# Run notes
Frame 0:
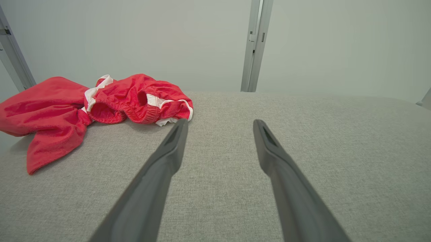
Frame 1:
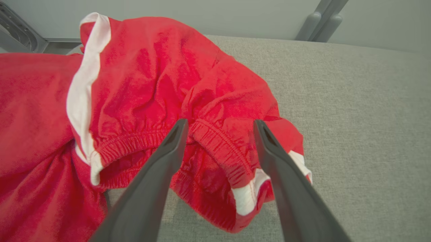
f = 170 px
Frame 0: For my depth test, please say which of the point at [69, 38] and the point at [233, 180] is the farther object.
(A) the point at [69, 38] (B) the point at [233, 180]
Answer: (A)
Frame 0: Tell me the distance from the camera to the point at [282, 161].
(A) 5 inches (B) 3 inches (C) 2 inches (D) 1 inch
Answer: (B)
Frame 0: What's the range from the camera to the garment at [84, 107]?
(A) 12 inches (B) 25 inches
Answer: (A)
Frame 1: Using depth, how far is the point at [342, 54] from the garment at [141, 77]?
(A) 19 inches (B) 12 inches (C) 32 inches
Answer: (B)
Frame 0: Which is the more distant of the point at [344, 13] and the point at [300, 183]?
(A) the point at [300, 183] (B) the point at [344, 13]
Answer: (B)
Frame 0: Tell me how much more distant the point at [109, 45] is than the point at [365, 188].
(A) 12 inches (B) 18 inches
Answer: (B)
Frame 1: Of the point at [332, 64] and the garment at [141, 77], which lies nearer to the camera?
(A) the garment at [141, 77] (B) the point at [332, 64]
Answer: (A)
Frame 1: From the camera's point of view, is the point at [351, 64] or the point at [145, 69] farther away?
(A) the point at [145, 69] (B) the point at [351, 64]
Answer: (B)
